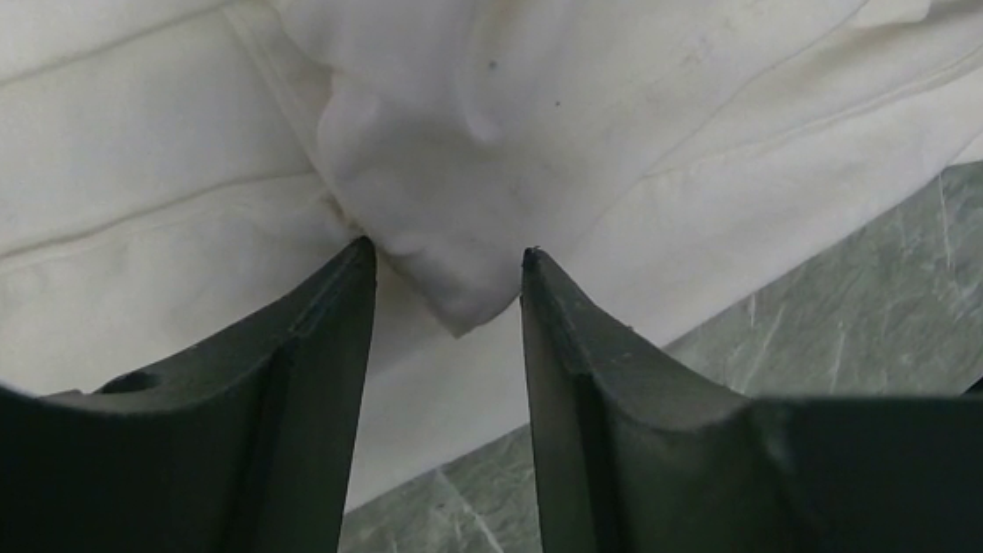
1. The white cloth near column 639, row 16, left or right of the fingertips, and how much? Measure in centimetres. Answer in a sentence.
Laterally, the white cloth near column 639, row 16 lies away from the gripper tips by 4 centimetres to the right.
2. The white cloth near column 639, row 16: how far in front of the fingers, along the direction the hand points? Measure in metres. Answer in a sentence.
The forward distance from the fingertips along the gripper's pointing direction to the white cloth near column 639, row 16 is 0.04 metres.
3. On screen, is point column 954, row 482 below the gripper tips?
Yes.
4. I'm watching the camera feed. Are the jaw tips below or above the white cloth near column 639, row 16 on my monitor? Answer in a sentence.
The jaw tips appear below the white cloth near column 639, row 16 in the frame.
